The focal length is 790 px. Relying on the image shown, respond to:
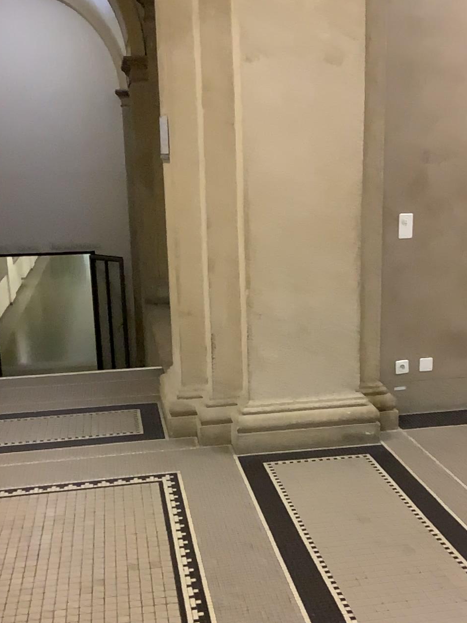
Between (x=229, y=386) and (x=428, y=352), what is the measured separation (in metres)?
1.30

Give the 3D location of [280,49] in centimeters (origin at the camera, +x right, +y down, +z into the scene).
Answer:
(24, -131, 398)

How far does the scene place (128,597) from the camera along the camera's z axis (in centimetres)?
287

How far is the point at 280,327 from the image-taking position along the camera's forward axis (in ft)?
14.0

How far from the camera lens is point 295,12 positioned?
3955mm

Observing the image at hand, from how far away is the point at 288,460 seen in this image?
13.7 ft

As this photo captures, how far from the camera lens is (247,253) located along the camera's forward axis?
13.7ft

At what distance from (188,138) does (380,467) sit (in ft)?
6.75

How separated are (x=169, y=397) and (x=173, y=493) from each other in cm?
107

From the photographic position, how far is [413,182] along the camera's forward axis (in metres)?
4.56

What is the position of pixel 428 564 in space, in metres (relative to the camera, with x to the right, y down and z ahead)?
(0.77, 1.00, 3.06)

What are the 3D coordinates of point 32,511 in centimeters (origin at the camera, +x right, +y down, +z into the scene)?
(-93, 93, 362)

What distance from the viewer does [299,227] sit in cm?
417

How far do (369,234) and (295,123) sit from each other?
788mm

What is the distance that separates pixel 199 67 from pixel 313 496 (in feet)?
7.48

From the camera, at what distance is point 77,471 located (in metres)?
4.09

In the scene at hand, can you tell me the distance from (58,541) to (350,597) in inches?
50.0

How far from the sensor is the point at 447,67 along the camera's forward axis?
4502mm
